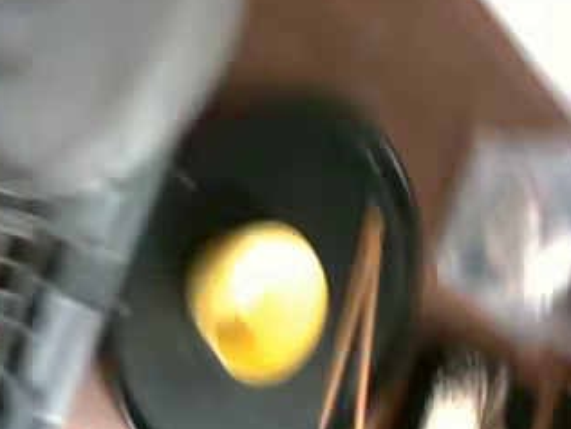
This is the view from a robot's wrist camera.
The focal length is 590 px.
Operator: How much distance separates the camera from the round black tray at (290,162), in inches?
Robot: 20.7 in.
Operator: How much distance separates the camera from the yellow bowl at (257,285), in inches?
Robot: 19.4 in.
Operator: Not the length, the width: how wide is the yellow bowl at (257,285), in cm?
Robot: 11.5 cm.
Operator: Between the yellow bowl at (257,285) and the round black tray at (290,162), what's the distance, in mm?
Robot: 114 mm.
